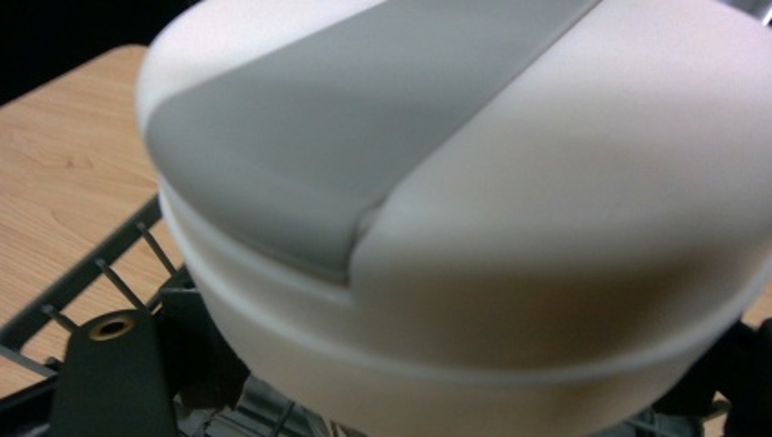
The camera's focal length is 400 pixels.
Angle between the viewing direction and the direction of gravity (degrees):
43 degrees
